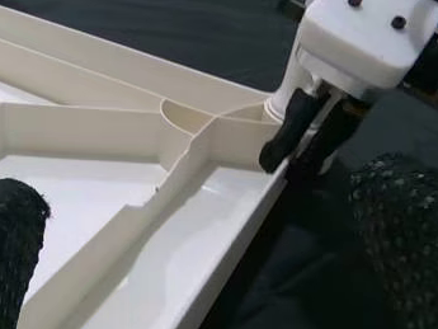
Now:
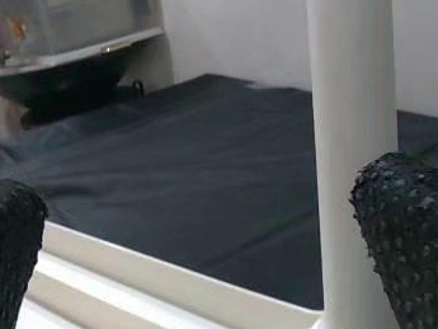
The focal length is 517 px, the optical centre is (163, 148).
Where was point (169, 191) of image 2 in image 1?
[120, 20]
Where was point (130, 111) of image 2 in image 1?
out of view
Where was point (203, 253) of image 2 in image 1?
hidden
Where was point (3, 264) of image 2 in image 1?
on the gripper
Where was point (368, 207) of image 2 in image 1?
on the gripper
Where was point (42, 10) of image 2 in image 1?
out of view
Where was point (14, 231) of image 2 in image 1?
on the gripper
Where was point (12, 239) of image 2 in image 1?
on the gripper
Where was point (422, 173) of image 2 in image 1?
on the gripper
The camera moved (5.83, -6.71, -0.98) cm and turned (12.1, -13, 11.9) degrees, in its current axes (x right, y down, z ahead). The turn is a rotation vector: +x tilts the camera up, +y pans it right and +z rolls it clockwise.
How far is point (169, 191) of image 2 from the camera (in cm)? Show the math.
In image 1: (120, 20)
Lens distortion: small
Without the rotation = (120, 20) rotated by (-12.1, 13, -11.9) degrees = (223, 130)
Parallax in y = 130 − 191 = -61 px
Pixels from centre = 130 − 148 = -18 px
Depth = (focal length × move down − pixels from centre × move ahead) / parallax = (517 × (-6.71) − (-18) × (-0.98)) / (-61) = (-3469.07 − 17.64) / (-61) = -3486.71 / (-61) = 57.2 cm
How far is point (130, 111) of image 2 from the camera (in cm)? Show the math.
In image 1: out of view, so can't triangulate
Depth ≈ 90.3 cm
